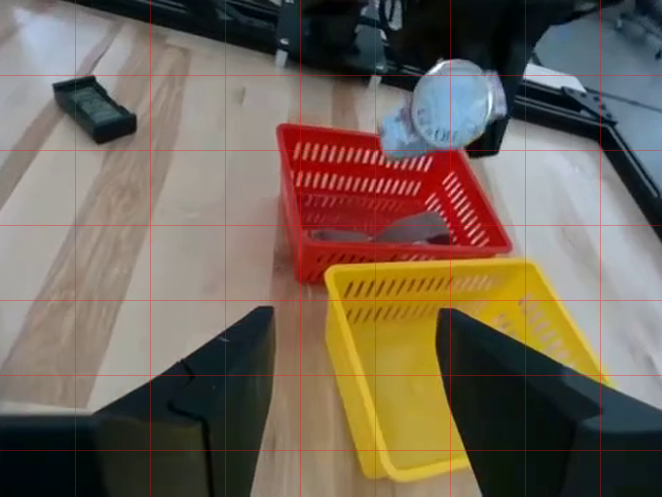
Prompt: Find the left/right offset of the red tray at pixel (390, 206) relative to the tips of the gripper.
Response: 0.05 metres to the right.

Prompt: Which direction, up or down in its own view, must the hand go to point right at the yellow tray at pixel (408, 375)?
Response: Camera frame says down.

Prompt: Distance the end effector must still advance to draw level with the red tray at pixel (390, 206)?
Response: 0.28 metres or so.

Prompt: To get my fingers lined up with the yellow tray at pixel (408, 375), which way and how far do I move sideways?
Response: Probably 0.05 metres to the right.

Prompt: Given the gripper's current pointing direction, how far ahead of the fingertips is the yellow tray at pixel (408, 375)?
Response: Approx. 0.14 metres.

